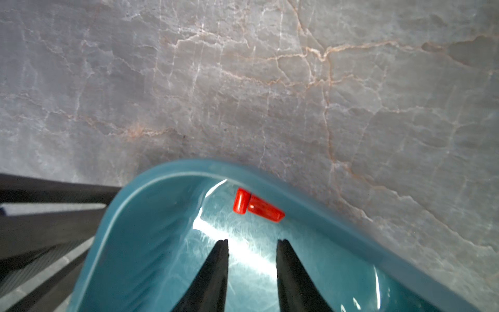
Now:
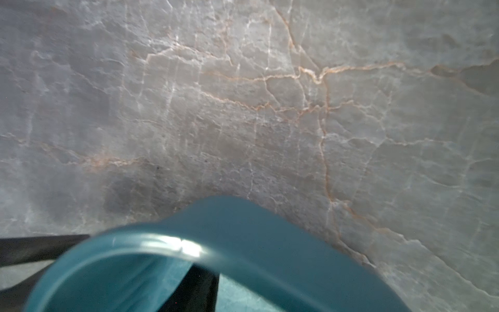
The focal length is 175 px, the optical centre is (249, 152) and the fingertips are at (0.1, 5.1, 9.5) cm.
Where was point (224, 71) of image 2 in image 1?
[242, 53]
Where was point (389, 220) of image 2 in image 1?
[384, 179]
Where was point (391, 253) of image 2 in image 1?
[386, 208]
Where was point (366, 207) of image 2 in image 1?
[363, 167]
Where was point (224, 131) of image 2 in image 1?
[241, 104]
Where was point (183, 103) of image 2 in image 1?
[207, 80]
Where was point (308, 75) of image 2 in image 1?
[313, 54]
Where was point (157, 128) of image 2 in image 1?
[184, 103]
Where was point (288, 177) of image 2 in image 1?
[295, 142]
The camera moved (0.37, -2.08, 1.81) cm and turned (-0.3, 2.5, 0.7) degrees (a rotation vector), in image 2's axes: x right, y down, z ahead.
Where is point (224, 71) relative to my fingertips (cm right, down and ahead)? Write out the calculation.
Match in image 1: (242, 53)
Lens distortion: small
With the camera's turn undone = (242, 53) rotated by (0.3, -2.5, -0.7) degrees = (233, 52)
Disparity in y = 52 - 71 = -19 px
Pixels from centre = 52 - 152 = -100 px
Depth = (focal length · move down - pixels from centre · move ahead) / disparity = (175 · (-2.08) - (-100) · 1.81) / (-19) = (-364 - (-181)) / (-19) = -183 / (-19) = 9.6 cm
Right of the camera ≈ -1.4 cm
Down from the camera ≈ -4.1 cm
Offset = (right, down, depth) - fingertips = (-1.4, -4.1, 9.6) - (0.1, 5.1, 9.5) = (-1.5, -9.2, 0.1) cm
If I closed now, would that point be between the fingertips? no
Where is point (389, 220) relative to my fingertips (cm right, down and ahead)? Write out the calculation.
Match in image 1: (384, 179)
Lens distortion: small
With the camera's turn undone = (384, 179) rotated by (0.3, -2.5, -0.7) degrees = (372, 176)
Disparity in y = 176 - 220 = -44 px
Pixels from centre = 176 - 152 = 24 px
Depth = (focal length · move down - pixels from centre · move ahead) / disparity = (175 · (-2.08) - 24 · 1.81) / (-44) = (-364 - 43.44) / (-44) = -407.44 / (-44) = 9.3 cm
Right of the camera ≈ 7.4 cm
Down from the camera ≈ 3.4 cm
Offset = (right, down, depth) - fingertips = (7.4, 3.4, 9.3) - (0.1, 5.1, 9.5) = (7.3, -1.7, -0.2) cm
If I closed now, would that point be between the fingertips? no
